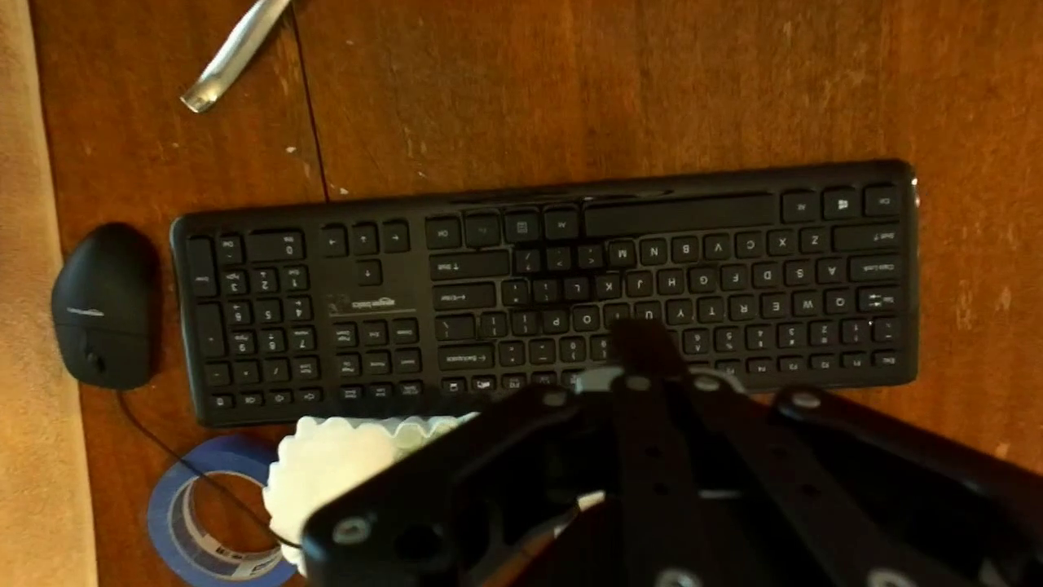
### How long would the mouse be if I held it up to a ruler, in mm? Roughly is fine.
104 mm

